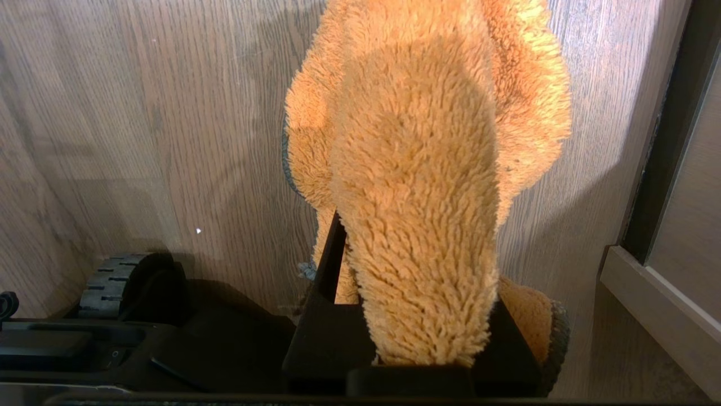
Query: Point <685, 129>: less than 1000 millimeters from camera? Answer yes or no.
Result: Yes.
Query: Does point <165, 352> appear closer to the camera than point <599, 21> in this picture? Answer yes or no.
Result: Yes.
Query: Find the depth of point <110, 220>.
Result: 514 millimeters.
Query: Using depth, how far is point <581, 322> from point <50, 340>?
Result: 679 millimeters.
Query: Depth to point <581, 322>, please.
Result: 553 millimeters.
